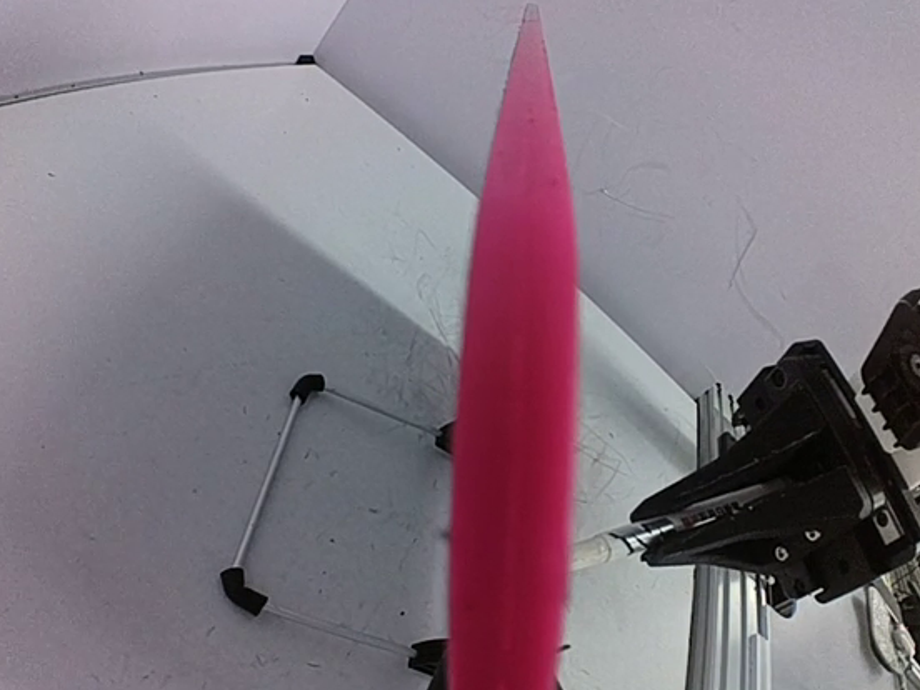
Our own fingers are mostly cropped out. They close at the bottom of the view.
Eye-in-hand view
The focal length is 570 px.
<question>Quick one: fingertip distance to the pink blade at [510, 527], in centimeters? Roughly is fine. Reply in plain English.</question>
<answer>My estimate: 5 centimetres.</answer>
